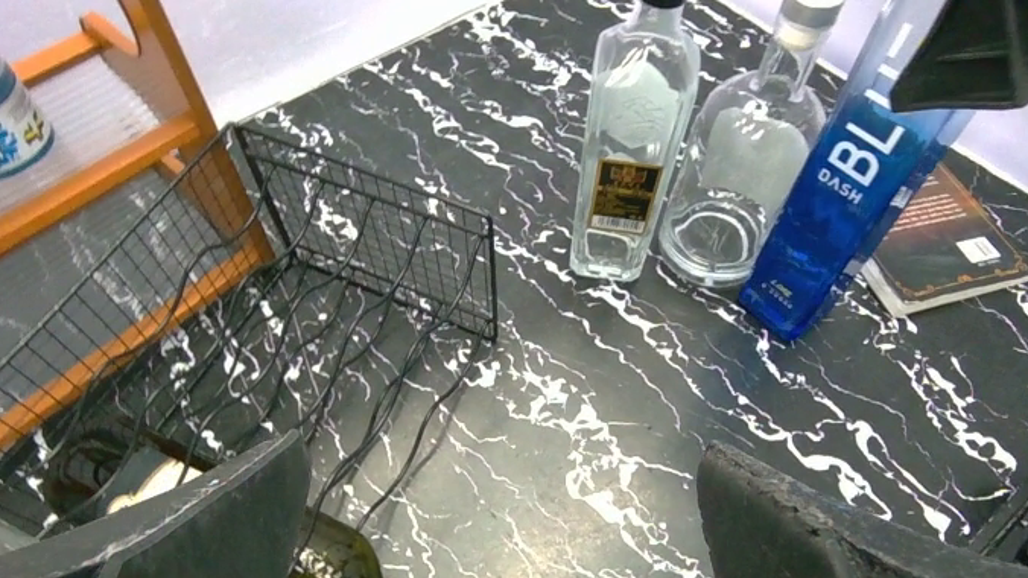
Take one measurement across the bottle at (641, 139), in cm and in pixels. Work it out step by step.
True span ~ 6.2 cm
Edges: (586, 132), (678, 144)
Span in the image = sqrt((678 - 586)**2 + (144 - 132)**2) = 93 px
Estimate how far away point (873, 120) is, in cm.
38.0
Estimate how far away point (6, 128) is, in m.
0.391
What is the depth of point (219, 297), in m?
0.551
